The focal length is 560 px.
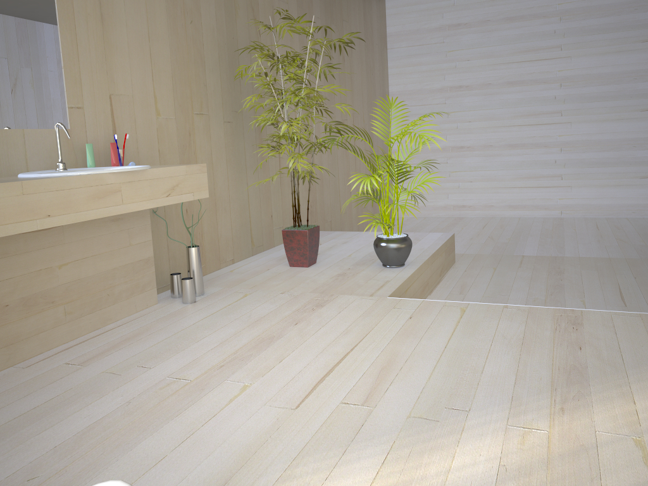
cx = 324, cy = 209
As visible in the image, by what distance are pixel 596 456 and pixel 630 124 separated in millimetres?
6279

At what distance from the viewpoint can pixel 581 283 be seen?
4.05 metres

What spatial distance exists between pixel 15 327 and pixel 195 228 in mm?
1476

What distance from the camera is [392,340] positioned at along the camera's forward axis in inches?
93.9

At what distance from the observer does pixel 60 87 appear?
2711mm

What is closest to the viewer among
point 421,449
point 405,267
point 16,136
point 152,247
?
point 421,449

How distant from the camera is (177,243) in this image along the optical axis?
11.6 ft

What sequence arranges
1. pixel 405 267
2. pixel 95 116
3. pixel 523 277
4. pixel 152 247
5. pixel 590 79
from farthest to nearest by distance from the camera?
1. pixel 590 79
2. pixel 523 277
3. pixel 405 267
4. pixel 152 247
5. pixel 95 116

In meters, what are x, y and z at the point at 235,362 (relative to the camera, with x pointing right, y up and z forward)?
(-0.35, -0.61, 2.23)

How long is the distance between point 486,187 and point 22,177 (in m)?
6.22

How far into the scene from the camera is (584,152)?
6967mm

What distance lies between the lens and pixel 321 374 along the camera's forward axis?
2072 mm

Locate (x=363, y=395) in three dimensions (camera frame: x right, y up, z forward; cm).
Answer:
(13, -62, 188)

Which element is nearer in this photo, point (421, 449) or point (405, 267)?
point (421, 449)

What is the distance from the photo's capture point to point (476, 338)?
7.71 ft

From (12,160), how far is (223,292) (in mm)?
1354

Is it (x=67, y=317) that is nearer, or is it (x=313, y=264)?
(x=67, y=317)

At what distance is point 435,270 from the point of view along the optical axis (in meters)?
4.18

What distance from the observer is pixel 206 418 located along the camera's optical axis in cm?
178

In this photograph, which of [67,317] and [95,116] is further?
[95,116]

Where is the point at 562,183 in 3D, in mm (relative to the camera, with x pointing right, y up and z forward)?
(3024, 324, 7111)

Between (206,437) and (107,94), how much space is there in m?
2.01

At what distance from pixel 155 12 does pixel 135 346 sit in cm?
198
